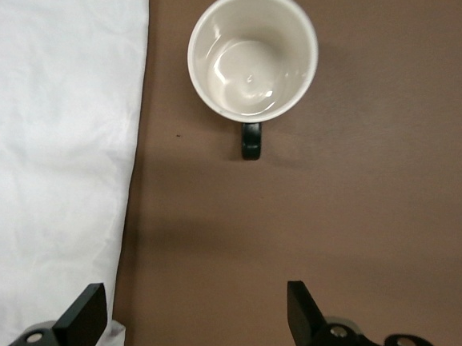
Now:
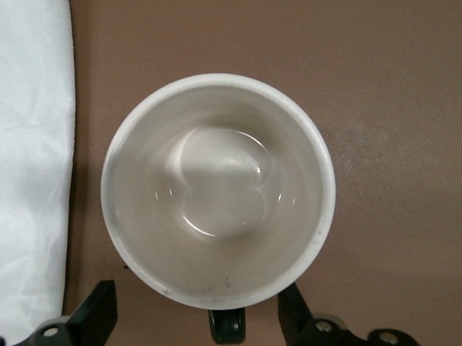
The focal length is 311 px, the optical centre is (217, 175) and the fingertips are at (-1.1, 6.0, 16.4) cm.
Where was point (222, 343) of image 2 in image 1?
[247, 157]
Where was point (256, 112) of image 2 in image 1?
[274, 21]
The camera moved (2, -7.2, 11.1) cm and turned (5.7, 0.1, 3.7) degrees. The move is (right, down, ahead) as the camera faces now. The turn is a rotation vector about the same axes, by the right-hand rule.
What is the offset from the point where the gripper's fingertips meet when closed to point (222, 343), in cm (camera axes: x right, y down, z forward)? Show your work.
Match in image 1: (247, 157)
Lens distortion: small
Corrected for the turn = (247, 157) rotated by (-5.7, -0.1, -3.7) degrees = (246, 186)
Shift in y = 186 - 343 = -157 px
Pixels from centre = 186 - 175 = 11 px
Depth = (focal length × move down - pixels from centre × move ahead) / shift = (311 × (-7.2) - 11 × 11.1) / (-157) = (-2239.2 - 122.1) / (-157) = -2361.3 / (-157) = 15.0 cm
Right of the camera = (x - centre x) × depth / focal length = (222 - 217) × 15.0 / 311 = 0.2 cm
Down from the camera = (y - centre y) × depth / focal length = (343 - 175) × 15.0 / 311 = 8.1 cm
From the fingertips = (right, down, depth) - fingertips = (0.2, 8.1, 15.0) - (-1.1, 6.0, 16.4) = (1.3, 2.1, -1.4) cm
If I closed now, would that point be between the fingertips? no
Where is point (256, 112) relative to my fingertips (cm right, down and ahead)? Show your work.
Match in image 1: (274, 21)
Lens distortion: too large to triangulate
Depth ≈ 14.8 cm
Right of the camera = (x - centre x) × depth / focal length = (256 - 217) × 14.8 / 311 = 1.9 cm
Down from the camera = (y - centre y) × depth / focal length = (112 - 175) × 14.8 / 311 = -3.0 cm
From the fingertips = (right, down, depth) - fingertips = (1.9, -3.0, 14.8) - (-1.1, 6.0, 16.4) = (3.0, -9.0, -1.6) cm
If I closed now, would that point be between the fingertips? no
